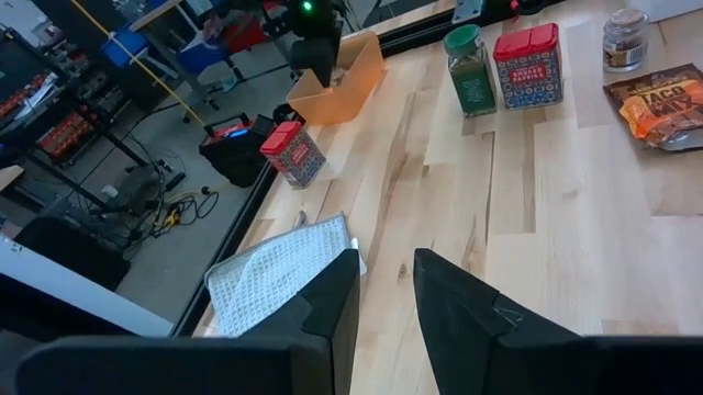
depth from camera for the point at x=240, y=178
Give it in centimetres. 244.1 cm
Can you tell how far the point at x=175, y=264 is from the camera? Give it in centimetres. 233.5 cm
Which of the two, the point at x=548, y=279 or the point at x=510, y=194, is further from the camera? the point at x=510, y=194
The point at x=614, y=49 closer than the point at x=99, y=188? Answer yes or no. yes
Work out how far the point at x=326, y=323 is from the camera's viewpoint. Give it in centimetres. 6.2 cm
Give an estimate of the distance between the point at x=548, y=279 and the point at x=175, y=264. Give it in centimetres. 246.5 cm
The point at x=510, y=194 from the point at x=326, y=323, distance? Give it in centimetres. 35.8 cm
